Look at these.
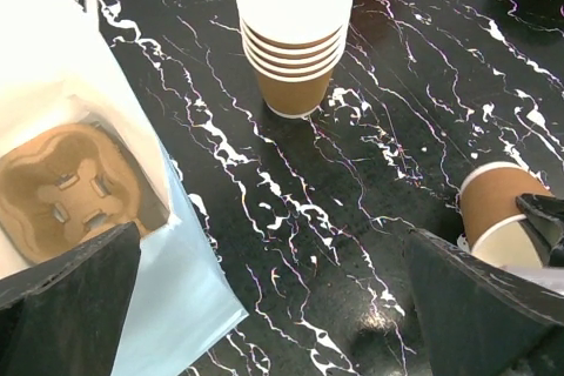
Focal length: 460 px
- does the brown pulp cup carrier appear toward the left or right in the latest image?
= left
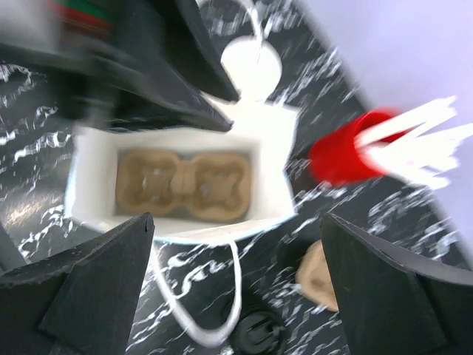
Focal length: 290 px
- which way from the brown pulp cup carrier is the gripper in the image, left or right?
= right
